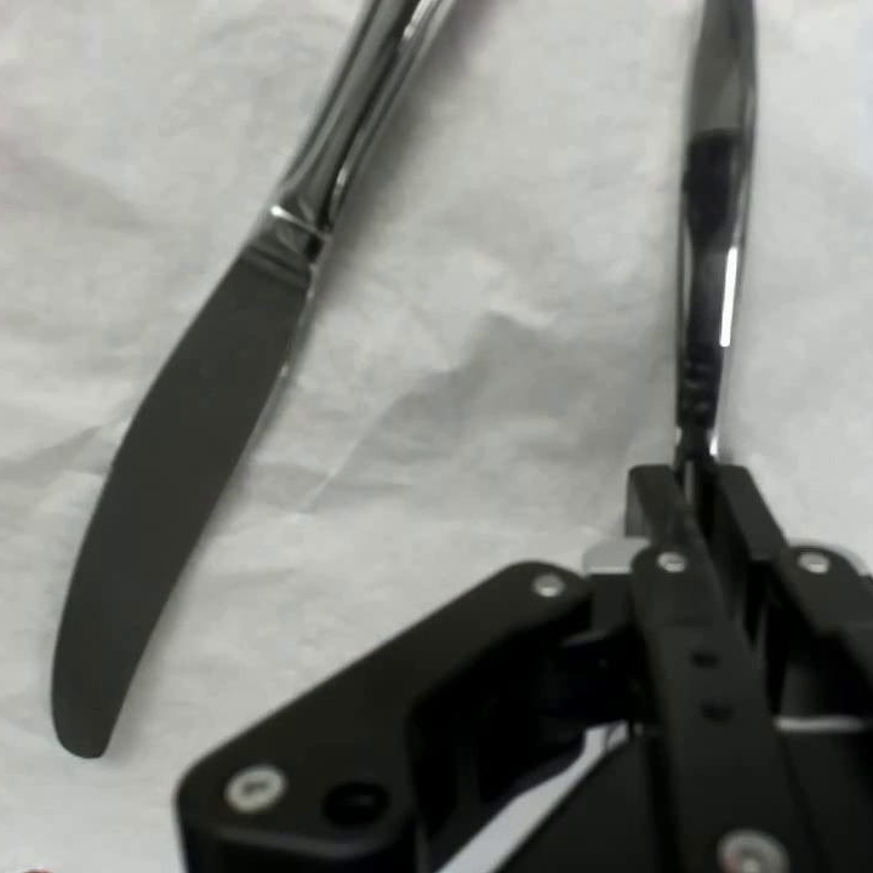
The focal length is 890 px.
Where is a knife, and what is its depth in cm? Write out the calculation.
Location: (171, 471)
Edge pixels: (180, 338), (281, 388)
Size in pixels = √((281 − 180)² + (388 − 338)²) = 113 px
Physical size ≈ 2.0 cm
Distance from the camera = focal length × physical size / size in pixels = 890 × 2.0 / 113 = 15.8 cm
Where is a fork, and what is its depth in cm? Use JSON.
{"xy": [718, 220], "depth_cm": 15.1}
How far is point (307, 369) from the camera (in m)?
0.17
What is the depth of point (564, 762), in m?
0.12
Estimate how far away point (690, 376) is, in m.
0.16
